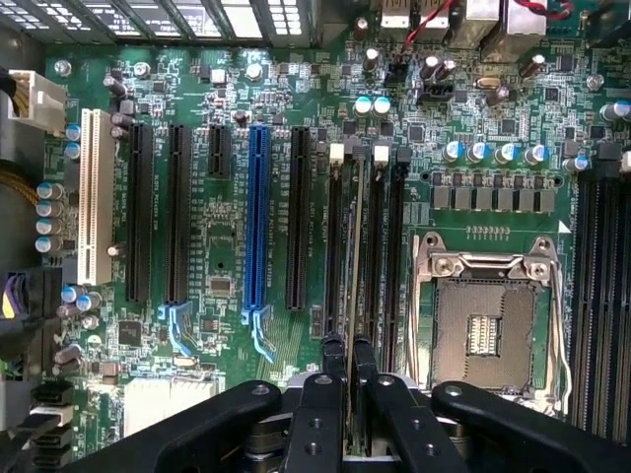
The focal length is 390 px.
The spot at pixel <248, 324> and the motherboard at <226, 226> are 5.2 centimetres apart.
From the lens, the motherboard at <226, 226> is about 20.0 centimetres away.
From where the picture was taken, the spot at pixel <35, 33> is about 18.9 centimetres away.
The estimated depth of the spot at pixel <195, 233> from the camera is 20.0 centimetres.
